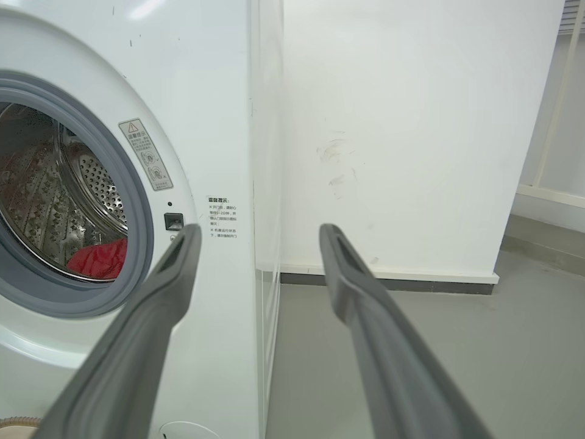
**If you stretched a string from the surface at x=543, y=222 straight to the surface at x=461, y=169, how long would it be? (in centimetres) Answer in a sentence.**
A string stretched from the surface at x=543, y=222 to the surface at x=461, y=169 would measure 78.8 centimetres.

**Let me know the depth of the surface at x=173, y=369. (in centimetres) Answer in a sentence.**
As far as I can tell, the surface at x=173, y=369 is 41.6 centimetres from the camera.

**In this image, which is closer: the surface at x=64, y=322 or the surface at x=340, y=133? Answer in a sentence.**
Between the surface at x=64, y=322 and the surface at x=340, y=133, the one more in the foreground is the surface at x=64, y=322.

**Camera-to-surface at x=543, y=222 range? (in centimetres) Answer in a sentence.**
The distance from the camera to the surface at x=543, y=222 is 138.9 centimetres.

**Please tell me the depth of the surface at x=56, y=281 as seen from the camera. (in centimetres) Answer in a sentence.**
Seen from the camera, the surface at x=56, y=281 lies at a depth of 46.8 centimetres.

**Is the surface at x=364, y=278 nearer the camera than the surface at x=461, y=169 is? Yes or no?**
yes

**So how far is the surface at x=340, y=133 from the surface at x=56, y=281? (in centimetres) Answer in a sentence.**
The Euclidean distance from the surface at x=340, y=133 to the surface at x=56, y=281 measures 77.1 centimetres.

